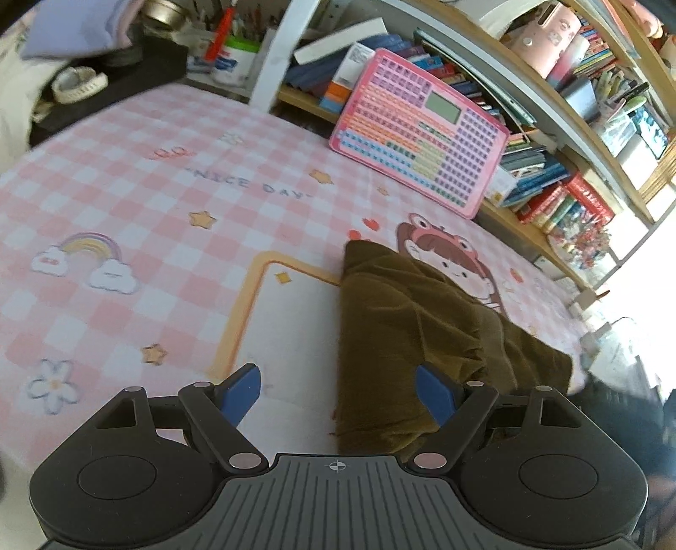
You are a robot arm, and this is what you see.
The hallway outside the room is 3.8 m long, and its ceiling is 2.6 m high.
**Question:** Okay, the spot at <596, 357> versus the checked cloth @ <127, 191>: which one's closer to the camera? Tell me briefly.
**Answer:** The checked cloth @ <127, 191>, it seems.

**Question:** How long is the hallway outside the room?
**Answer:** 3.8 m

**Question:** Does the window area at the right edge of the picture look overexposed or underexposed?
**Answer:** Overexposed

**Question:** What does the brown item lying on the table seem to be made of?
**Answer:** Fabric

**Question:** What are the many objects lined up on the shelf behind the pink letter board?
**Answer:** Books

